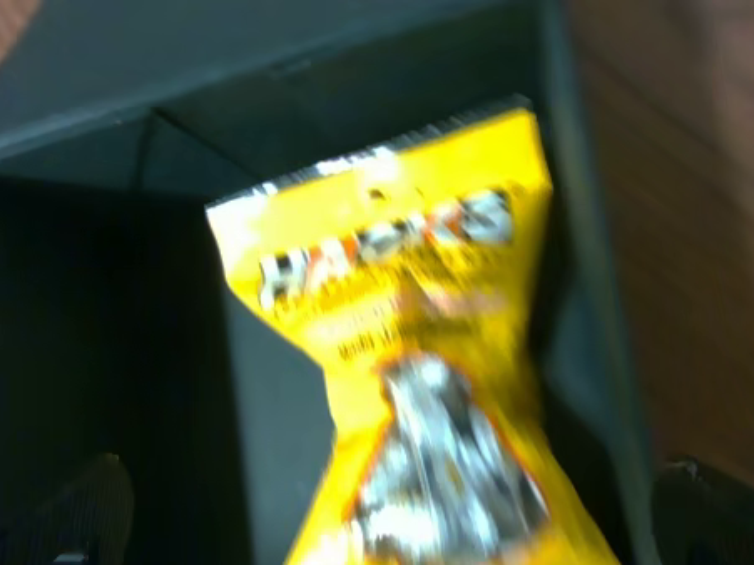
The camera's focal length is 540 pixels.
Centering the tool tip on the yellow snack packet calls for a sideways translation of 0.2 cm to the left.
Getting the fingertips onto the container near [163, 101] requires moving 6.7 cm to the left, 5.8 cm up and 9.8 cm forward.
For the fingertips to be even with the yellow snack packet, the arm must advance 9.2 cm.
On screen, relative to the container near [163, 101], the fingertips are lower.
